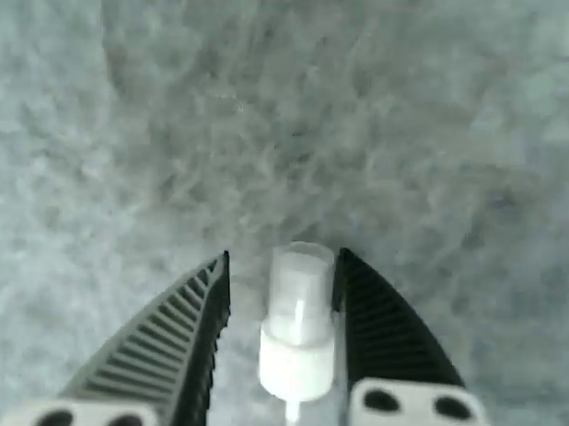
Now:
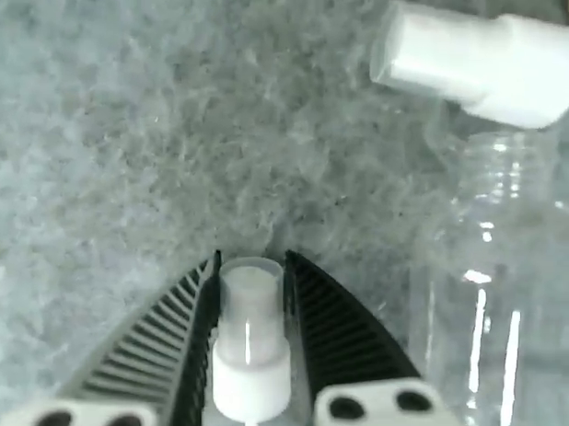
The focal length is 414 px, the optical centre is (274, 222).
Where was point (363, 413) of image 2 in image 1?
on the gripper
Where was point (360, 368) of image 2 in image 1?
on the gripper
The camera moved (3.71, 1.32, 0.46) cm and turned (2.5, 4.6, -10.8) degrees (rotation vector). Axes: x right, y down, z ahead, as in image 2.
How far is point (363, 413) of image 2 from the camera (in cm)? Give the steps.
Match in image 1: it moves with the camera, so can't triangulate
Depth by eye ≈ 7.3 cm
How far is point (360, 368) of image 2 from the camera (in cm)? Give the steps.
Match in image 1: it moves with the camera, so can't triangulate
Depth by eye ≈ 8.6 cm
